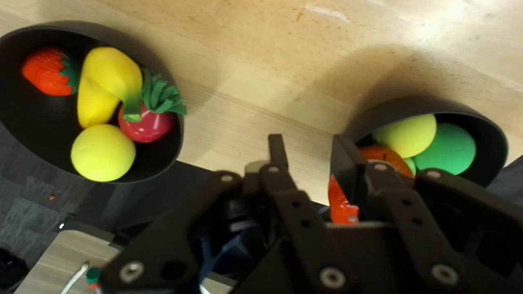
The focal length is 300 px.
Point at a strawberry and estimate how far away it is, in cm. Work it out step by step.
Position in the image: (48, 73)
Opposite edges: (38, 90), (67, 56)
Size in the image = sqrt((67 - 38)^2 + (90 - 56)^2) = 45 px
Physical size: about 4.3 cm
Depth = focal length * physical size / size in the image = 300 * 4.3 / 45 = 28.7 cm
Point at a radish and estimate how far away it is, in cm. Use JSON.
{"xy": [147, 124], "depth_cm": 29.5}
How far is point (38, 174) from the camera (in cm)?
148.1
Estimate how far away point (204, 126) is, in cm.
34.9
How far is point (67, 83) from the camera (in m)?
0.276
